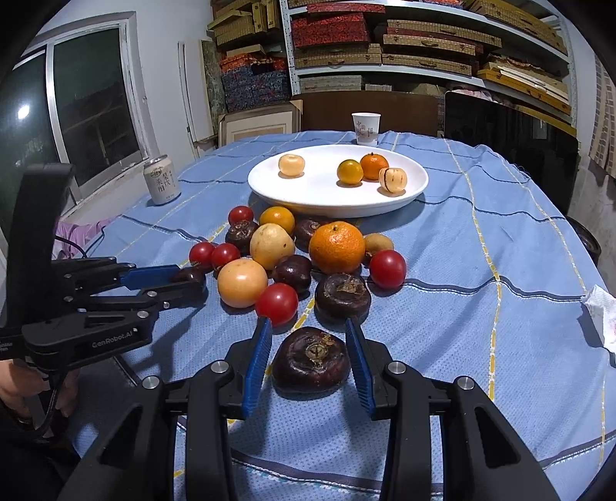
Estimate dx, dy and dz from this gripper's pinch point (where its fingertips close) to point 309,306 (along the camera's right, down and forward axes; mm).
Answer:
(-1, -3, 53)

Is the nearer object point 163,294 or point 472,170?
point 163,294

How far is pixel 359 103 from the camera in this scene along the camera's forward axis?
114.3 cm

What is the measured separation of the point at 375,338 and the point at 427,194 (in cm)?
25.4

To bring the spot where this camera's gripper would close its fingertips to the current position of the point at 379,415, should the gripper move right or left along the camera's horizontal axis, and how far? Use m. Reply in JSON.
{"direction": "right", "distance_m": 0.021}

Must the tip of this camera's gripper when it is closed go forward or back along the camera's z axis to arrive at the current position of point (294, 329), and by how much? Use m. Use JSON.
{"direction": "forward", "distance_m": 0.037}

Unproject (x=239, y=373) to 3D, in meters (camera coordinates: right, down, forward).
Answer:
(-0.025, 0.040, 0.076)

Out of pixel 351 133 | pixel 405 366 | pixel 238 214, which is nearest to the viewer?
pixel 405 366

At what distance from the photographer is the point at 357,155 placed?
15.68 inches

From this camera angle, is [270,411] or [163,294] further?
[163,294]

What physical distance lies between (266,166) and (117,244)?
0.29m

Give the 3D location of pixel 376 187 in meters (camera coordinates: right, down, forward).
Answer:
(0.095, -0.107, 0.318)

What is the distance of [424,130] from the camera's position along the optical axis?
1.09 metres

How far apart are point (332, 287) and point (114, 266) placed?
0.590ft

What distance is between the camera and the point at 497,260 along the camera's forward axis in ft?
0.60

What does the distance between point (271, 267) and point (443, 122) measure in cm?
139.1

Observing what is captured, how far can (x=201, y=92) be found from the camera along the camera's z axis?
48.66 inches

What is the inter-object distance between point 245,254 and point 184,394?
0.18m

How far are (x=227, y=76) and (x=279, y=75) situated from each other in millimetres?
444

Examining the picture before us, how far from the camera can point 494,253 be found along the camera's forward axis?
194mm

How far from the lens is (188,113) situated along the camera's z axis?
4.038ft

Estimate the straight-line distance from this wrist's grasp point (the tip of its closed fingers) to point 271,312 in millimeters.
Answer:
38

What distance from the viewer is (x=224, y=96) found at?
1424mm

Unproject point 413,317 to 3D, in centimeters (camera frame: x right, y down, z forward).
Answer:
(7.7, 4.1, 16.1)

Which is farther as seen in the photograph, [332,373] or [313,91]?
[313,91]

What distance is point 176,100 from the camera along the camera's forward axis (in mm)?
1104

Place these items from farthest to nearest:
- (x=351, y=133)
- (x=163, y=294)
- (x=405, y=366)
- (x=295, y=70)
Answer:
(x=295, y=70)
(x=351, y=133)
(x=163, y=294)
(x=405, y=366)
